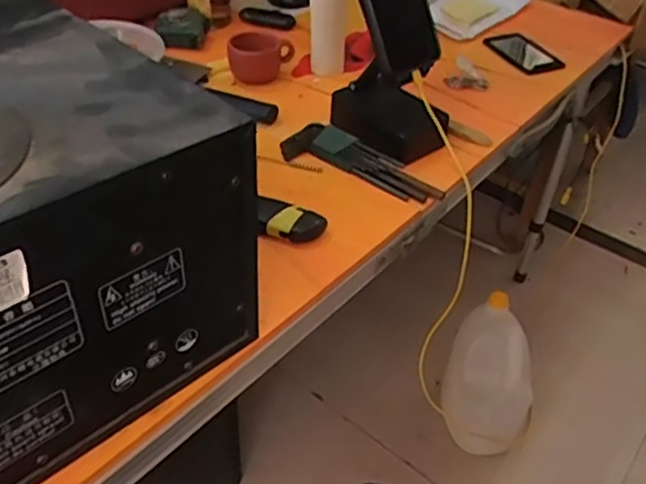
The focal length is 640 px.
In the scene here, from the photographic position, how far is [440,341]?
46.16 inches

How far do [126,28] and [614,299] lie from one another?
1031mm

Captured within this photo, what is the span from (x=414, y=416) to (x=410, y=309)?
190mm

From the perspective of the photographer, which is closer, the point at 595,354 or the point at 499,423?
the point at 499,423

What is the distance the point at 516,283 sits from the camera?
128.6 cm

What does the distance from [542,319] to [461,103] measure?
59.4cm

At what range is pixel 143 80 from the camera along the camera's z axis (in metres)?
0.40

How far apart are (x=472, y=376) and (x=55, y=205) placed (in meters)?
0.76

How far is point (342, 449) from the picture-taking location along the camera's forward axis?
0.99 metres

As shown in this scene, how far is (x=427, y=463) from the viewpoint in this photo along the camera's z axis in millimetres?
998

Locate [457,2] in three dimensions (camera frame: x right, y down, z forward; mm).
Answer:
(214, -382, 1017)

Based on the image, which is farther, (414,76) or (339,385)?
(339,385)

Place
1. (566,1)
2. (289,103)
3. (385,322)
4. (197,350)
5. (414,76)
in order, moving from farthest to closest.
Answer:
1. (385,322)
2. (566,1)
3. (289,103)
4. (414,76)
5. (197,350)

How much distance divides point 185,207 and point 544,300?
1.04 meters

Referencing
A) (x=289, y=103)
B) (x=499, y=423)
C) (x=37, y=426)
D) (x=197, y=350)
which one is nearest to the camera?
(x=37, y=426)

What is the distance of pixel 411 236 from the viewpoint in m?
0.62

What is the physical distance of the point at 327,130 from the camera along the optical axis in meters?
0.70

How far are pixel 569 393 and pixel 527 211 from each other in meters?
0.43

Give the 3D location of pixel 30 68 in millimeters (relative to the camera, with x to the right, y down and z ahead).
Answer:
(-186, -110, 404)

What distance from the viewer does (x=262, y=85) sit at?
80.3cm

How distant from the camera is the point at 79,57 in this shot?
1.378ft

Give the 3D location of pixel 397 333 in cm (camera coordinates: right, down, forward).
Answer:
(13.7, 16.8, 117.5)

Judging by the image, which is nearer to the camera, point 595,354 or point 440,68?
point 440,68
